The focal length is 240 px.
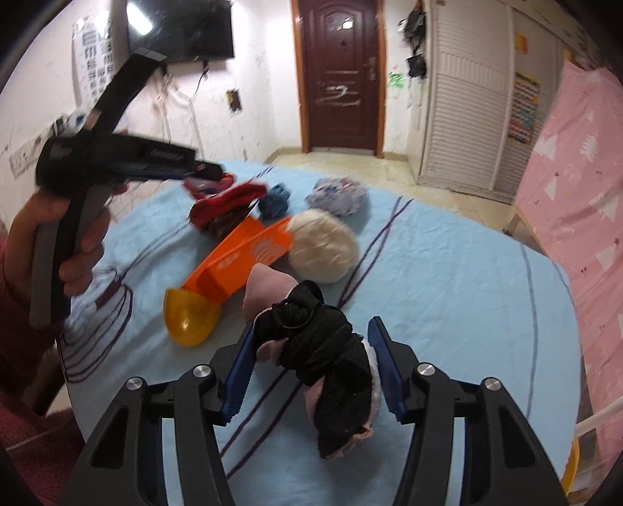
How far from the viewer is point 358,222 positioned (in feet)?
0.779

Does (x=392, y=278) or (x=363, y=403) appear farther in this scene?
(x=392, y=278)

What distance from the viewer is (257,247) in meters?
0.160

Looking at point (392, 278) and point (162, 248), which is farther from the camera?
point (162, 248)

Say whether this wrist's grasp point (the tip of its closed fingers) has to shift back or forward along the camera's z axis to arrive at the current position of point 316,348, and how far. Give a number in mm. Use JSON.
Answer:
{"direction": "back", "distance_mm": 37}

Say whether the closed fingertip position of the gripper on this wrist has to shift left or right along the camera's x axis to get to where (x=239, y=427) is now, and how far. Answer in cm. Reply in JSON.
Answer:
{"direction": "left", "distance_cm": 4.2}

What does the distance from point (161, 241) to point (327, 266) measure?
199 millimetres

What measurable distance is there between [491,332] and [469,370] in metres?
0.040

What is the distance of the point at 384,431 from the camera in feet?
0.340

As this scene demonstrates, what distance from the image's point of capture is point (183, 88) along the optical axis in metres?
0.927

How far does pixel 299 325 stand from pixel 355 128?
2.655 m

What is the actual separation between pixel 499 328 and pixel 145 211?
440 millimetres

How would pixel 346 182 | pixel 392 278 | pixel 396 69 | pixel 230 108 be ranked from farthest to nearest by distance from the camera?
pixel 396 69
pixel 230 108
pixel 346 182
pixel 392 278

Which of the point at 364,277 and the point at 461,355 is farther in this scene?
the point at 364,277

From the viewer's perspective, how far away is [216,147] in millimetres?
1418

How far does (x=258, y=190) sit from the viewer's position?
19.6 centimetres

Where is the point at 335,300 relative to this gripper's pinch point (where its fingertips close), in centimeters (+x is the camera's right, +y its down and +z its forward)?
(1.5, -1.1, 4.3)

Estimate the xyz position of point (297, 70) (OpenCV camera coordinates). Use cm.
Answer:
(-15.4, -197.8, 182.0)

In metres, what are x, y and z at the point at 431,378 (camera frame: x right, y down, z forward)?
(0.040, 0.038, 0.067)

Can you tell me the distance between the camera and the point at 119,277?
194mm

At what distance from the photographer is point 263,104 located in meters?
1.937

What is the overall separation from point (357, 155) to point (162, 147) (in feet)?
8.660

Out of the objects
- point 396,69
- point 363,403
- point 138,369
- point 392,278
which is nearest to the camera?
point 363,403

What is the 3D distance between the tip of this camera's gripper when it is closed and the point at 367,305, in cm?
5.5

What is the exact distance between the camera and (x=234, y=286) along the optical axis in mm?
141

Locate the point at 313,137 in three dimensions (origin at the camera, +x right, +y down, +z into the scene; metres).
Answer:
(0.008, -1.430, 2.411)

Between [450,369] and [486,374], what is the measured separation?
3.1 cm
